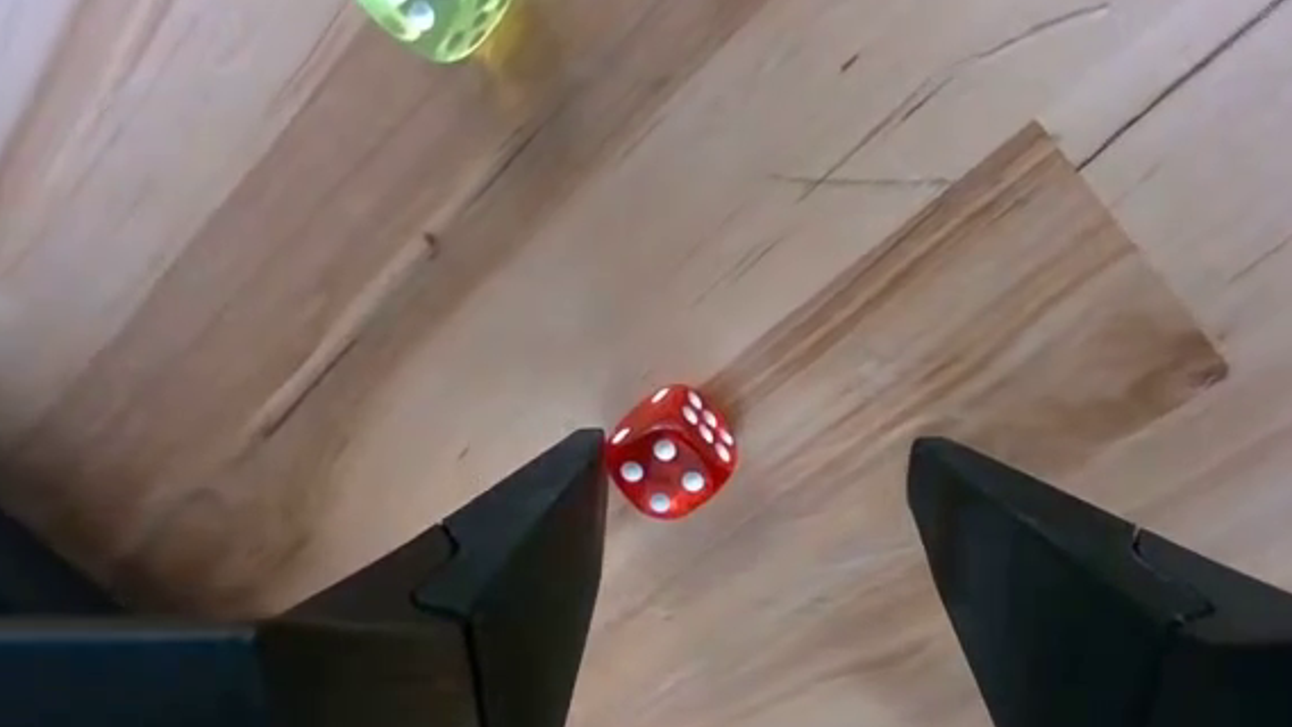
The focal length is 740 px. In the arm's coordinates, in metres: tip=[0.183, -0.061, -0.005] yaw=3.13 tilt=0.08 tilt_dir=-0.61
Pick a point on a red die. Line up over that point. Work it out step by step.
Red die: pixel (670, 457)
Spot straight below the gripper: (760, 461)
Offset right in the image ≈ -0.013 m
Offset up in the image ≈ 0.005 m
Image right, in the arm's axes = (cos(yaw), sin(yaw)) = (cos(3.13), sin(3.13)) = (-1.000, 0.012)
Image up, in the arm's axes = (-sin(yaw), cos(yaw)) = (-0.012, -1.000)
Move = offset right · image right + offset up · image up = -0.013 · (-1.000, 0.012) + 0.005 · (-0.012, -1.000) = (0.013, -0.005) m
Target = tip + move = (0.183, -0.061) + (0.013, -0.005) = (0.196, -0.066) m
Length of the move = √(0.013² + (-0.005)²) = 0.014 m
Lined up before the move (within 0.02 m)? 0.014 < 0.02, so yes
